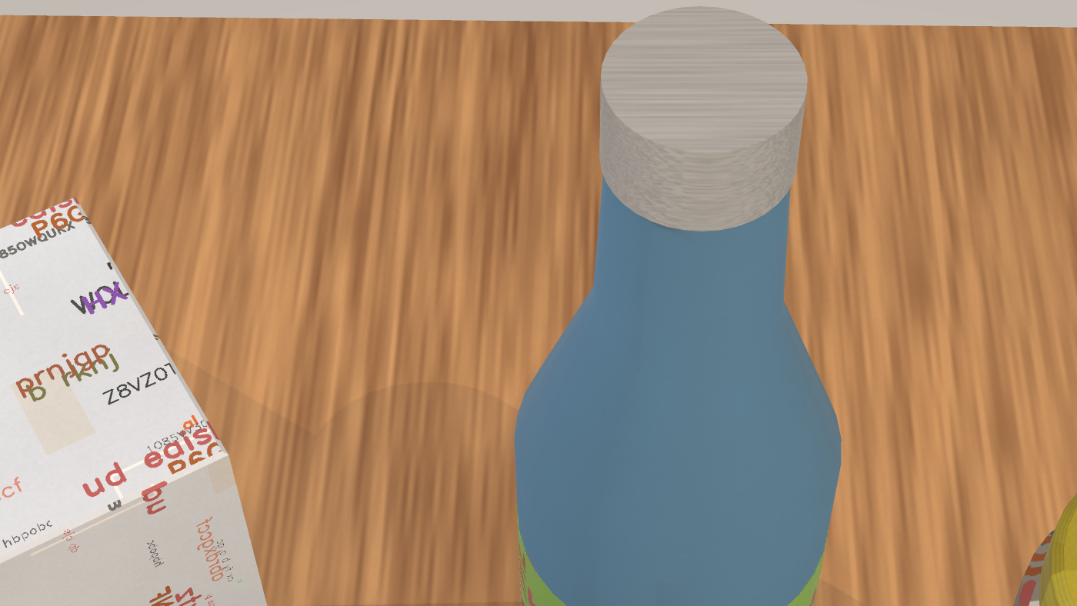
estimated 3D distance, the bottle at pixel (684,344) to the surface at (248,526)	22.9 cm
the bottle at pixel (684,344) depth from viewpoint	30.3 cm
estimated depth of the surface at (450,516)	50.3 cm
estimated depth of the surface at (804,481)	33.3 cm
